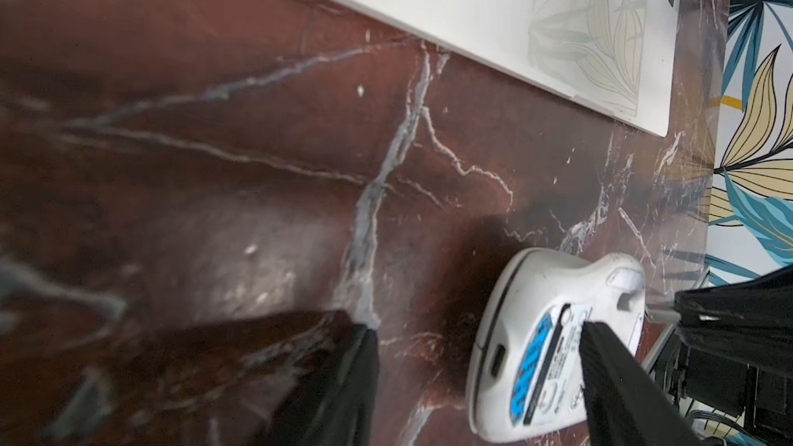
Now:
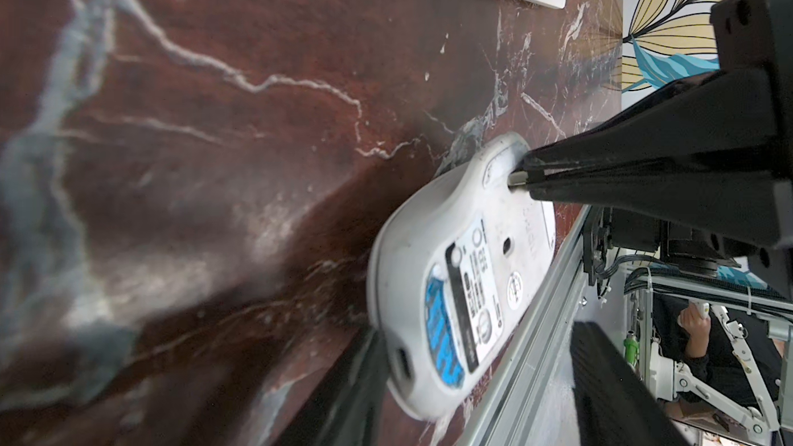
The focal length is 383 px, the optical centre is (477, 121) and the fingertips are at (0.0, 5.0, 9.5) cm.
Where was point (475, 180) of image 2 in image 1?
[601, 273]
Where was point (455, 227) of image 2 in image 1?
[576, 293]
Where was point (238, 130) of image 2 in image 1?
[450, 200]
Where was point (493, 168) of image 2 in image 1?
[617, 277]
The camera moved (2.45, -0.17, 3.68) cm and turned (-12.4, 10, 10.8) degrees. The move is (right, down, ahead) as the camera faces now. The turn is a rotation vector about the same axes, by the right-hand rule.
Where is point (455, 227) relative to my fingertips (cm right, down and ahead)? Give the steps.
In image 1: (576, 293)
Lens distortion: small
With the camera's turn undone = (576, 293) rotated by (12.4, -10, -10.8) degrees = (523, 184)
Parallax in x = 523 - 455 = 68 px
Pixels from centre = 523 - 477 = 46 px
Depth = (focal length * move right - pixels from centre * move ahead) / parallax = (383 * 2.45 - 46 * 3.68) / 68 = (938.35 - 169.28) / 68 = 769.07 / 68 = 11.3 cm
Right of the camera ~ -0.7 cm
Down from the camera ~ 2.9 cm
Offset = (right, down, depth) - fingertips = (-0.7, 2.9, 11.3) - (0.0, 5.0, 9.5) = (-0.7, -2.1, 1.8) cm
Would closing now pinch that exact spot? no
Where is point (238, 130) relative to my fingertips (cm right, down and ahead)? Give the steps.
In image 1: (450, 200)
Lens distortion: small
With the camera's turn undone = (450, 200) rotated by (12.4, -10, -10.8) degrees = (391, 127)
Parallax in x = 391 - 238 = 153 px
Pixels from centre = 391 - 477 = -86 px
Depth = (focal length * move right - pixels from centre * move ahead) / parallax = (383 * 2.45 - (-86) * 3.68) / 153 = (938.35 - (-316.48)) / 153 = 1254.83 / 153 = 8.2 cm
Right of the camera = (x - centre x) * depth / focal length = (238 - 477) * 8.2 / 383 = -5.1 cm
Down from the camera = (y - centre y) * depth / focal length = (130 - 121) * 8.2 / 383 = 0.2 cm
Offset = (right, down, depth) - fingertips = (-5.1, 0.2, 8.2) - (0.0, 5.0, 9.5) = (-5.1, -4.8, -1.3) cm
Would closing now pinch that exact spot? no
